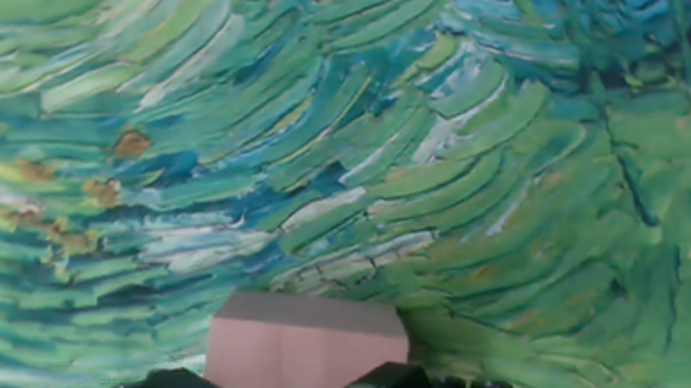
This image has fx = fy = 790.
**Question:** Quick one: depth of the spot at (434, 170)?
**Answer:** Estimated at 28.6 cm.

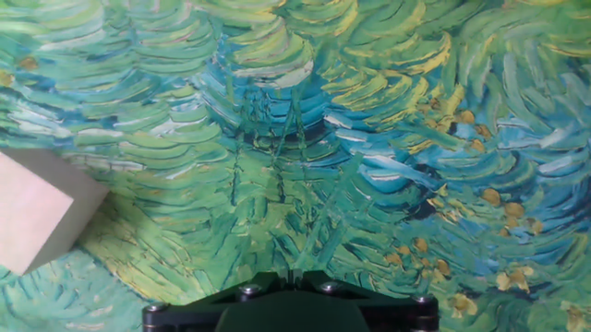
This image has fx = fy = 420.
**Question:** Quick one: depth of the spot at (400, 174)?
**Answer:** Estimated at 32.3 cm.

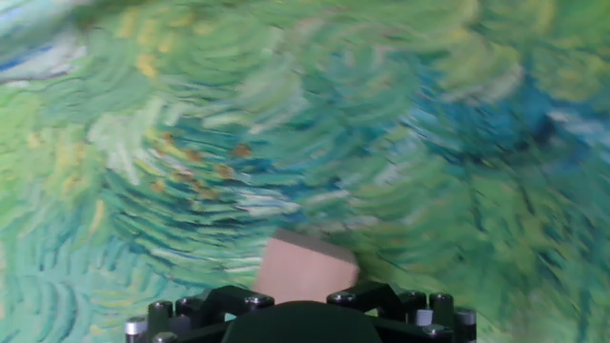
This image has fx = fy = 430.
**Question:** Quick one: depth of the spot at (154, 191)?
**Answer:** Estimated at 32.3 cm.

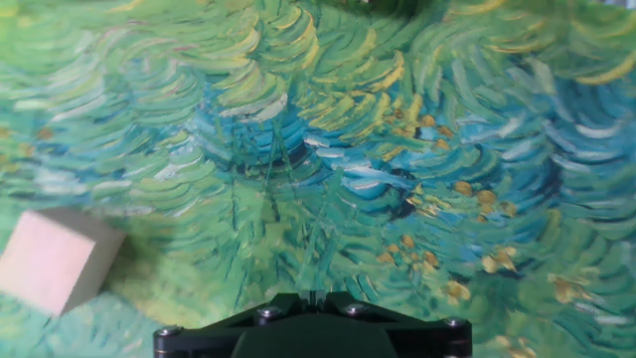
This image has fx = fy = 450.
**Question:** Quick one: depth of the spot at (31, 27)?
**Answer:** Estimated at 39.4 cm.

